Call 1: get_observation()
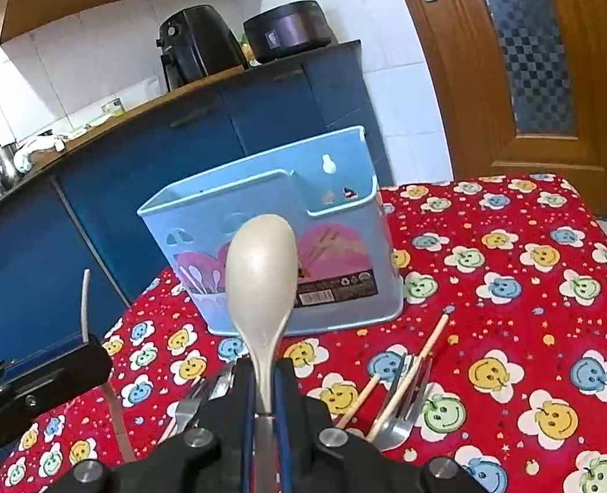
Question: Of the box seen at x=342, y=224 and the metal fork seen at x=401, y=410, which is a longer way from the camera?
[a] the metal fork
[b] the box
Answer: [b] the box

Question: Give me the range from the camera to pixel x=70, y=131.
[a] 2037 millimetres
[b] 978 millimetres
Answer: [b] 978 millimetres

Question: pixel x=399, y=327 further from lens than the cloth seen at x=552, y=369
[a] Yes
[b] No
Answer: [a] Yes

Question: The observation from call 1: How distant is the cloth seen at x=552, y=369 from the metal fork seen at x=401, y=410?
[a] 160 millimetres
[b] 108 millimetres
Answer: [b] 108 millimetres

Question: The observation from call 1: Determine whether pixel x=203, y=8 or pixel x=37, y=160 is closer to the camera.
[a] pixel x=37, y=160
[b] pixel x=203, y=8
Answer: [a] pixel x=37, y=160

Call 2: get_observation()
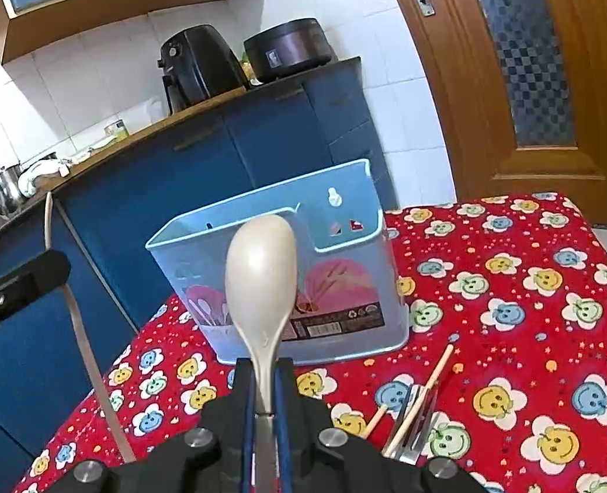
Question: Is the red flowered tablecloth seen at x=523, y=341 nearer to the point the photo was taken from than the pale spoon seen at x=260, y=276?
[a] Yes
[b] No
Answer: [b] No

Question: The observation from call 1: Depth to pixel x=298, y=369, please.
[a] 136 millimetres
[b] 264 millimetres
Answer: [b] 264 millimetres

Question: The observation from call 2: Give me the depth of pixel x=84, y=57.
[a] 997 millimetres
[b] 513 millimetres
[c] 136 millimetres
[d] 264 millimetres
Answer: [a] 997 millimetres

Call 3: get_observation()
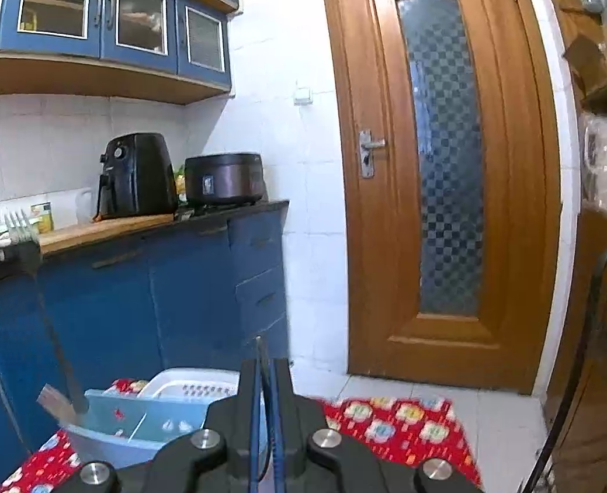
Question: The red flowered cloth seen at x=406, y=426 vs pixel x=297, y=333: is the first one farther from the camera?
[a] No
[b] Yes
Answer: [a] No

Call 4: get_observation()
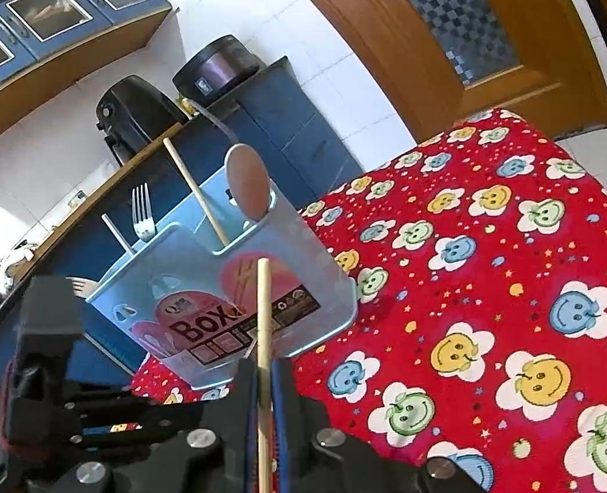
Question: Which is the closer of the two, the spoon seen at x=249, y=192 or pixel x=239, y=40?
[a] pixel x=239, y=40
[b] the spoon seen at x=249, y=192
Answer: [b] the spoon seen at x=249, y=192

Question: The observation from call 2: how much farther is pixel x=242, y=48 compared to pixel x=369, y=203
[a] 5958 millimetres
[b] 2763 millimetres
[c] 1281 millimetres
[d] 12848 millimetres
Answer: [c] 1281 millimetres

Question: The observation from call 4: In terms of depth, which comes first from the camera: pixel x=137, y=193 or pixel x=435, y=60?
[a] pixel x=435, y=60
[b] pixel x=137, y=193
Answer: [b] pixel x=137, y=193

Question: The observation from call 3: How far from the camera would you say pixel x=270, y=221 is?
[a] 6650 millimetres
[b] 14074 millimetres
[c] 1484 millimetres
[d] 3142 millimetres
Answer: [c] 1484 millimetres

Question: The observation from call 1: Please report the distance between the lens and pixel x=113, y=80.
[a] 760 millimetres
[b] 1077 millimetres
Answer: [b] 1077 millimetres

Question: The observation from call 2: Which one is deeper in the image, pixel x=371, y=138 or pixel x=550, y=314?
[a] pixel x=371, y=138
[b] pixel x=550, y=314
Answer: [a] pixel x=371, y=138

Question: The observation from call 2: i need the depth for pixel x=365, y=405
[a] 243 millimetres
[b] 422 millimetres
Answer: [a] 243 millimetres

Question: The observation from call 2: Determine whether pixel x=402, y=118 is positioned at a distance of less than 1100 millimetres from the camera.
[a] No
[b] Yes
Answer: [a] No

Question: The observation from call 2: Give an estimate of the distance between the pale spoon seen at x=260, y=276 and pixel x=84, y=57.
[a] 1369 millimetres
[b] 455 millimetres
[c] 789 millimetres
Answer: [a] 1369 millimetres

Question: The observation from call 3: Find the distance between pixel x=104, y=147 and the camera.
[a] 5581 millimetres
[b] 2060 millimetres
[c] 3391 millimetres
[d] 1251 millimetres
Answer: [d] 1251 millimetres

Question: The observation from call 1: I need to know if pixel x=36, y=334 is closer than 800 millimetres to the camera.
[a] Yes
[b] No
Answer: [a] Yes

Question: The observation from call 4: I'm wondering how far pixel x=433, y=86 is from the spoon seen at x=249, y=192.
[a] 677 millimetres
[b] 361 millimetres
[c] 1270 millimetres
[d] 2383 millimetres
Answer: [c] 1270 millimetres

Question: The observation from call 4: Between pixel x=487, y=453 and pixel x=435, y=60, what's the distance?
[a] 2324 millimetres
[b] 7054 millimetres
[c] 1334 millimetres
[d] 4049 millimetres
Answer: [c] 1334 millimetres

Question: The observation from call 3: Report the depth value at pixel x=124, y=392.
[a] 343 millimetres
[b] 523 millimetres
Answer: [b] 523 millimetres

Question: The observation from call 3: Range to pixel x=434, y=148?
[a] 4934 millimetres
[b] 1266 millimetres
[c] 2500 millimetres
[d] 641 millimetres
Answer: [b] 1266 millimetres

